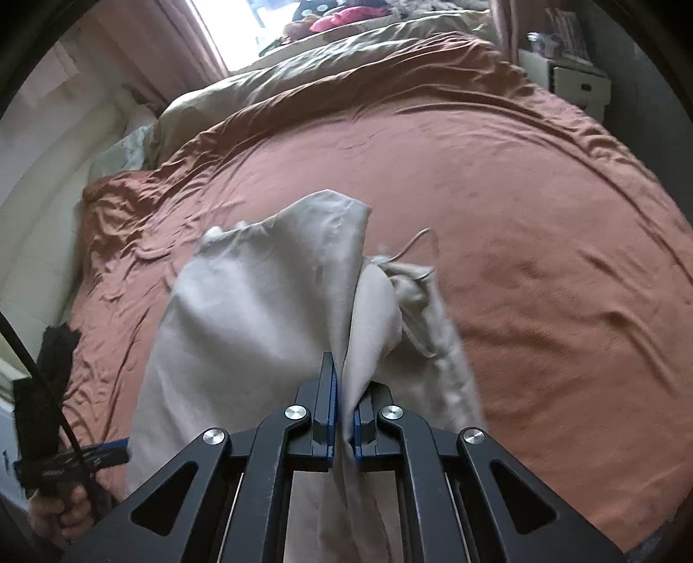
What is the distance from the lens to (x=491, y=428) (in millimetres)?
186

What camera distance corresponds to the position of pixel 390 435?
3.18 inches

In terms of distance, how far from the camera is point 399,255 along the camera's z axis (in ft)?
0.992

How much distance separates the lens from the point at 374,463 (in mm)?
73

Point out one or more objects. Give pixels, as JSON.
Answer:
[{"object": "olive-tan duvet", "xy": [302, 65]}, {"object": "beige garment", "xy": [264, 303]}, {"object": "pink curtain", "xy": [173, 47]}, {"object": "bright window", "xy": [243, 30]}, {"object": "rust-brown blanket", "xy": [541, 225]}]
